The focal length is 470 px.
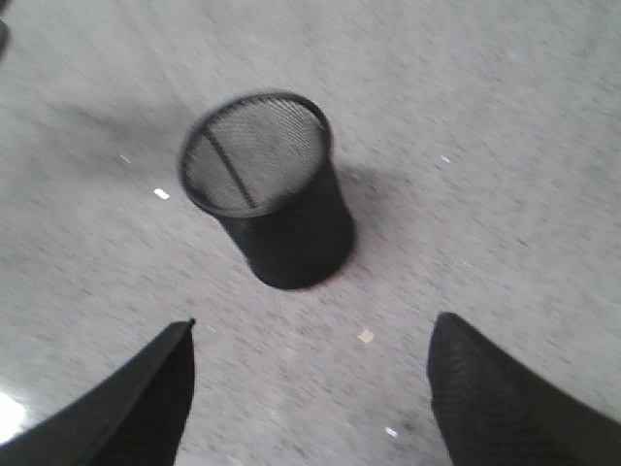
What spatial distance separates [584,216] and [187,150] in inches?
9.81

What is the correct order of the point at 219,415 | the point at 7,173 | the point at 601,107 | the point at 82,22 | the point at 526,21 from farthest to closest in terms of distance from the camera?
the point at 82,22, the point at 7,173, the point at 526,21, the point at 601,107, the point at 219,415

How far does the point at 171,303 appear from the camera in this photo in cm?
33.8

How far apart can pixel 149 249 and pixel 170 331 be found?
11.00 inches

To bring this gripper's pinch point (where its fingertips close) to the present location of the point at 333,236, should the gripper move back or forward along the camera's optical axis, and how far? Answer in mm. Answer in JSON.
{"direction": "forward", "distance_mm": 179}

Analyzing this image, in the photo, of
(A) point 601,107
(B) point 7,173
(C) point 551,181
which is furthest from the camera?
(B) point 7,173

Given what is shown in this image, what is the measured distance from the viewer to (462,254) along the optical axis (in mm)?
308

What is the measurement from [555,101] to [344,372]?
0.829 ft

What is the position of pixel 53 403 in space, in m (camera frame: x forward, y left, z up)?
(0.318, 0.173, -0.120)

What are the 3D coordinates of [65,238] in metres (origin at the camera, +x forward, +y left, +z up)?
(0.395, 0.205, -0.013)

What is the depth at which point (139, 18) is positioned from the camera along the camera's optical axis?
554 mm

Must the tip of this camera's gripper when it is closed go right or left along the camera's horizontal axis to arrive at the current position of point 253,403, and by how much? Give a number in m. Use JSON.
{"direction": "left", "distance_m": 0.037}

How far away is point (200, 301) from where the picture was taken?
33.3 cm

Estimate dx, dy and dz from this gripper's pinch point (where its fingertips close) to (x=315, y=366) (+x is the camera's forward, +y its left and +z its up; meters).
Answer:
(0.173, 0.000, -0.056)

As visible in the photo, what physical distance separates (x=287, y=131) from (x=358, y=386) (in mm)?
162

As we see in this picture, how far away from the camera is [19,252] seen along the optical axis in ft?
1.306

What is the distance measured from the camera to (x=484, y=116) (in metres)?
0.365

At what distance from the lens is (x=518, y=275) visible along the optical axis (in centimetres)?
29.3

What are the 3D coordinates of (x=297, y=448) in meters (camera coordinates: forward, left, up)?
(0.269, 0.009, -0.126)

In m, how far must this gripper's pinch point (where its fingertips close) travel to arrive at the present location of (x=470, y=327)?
0.037

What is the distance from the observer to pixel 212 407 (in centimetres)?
29.2

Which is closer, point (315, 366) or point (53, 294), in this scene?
point (315, 366)

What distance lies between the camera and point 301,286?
318 mm

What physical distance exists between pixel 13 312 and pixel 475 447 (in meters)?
0.381

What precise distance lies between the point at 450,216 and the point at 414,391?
119mm

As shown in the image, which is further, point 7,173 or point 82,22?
point 82,22
